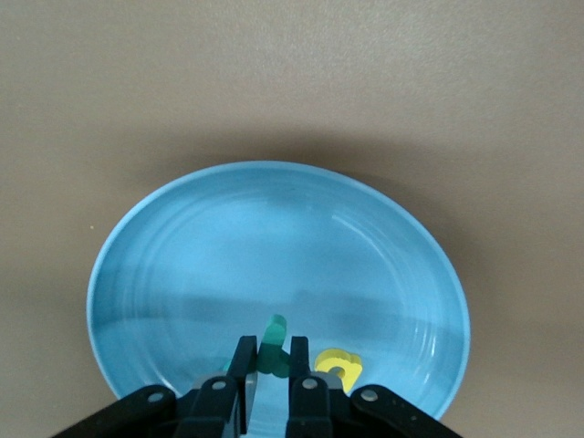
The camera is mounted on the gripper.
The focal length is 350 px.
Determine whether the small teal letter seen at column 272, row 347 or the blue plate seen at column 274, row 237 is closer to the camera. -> the small teal letter
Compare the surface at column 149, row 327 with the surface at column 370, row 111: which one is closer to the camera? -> the surface at column 370, row 111
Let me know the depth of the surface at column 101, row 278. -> approximately 17.9 centimetres
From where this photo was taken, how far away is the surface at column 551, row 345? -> approximately 19.9 centimetres
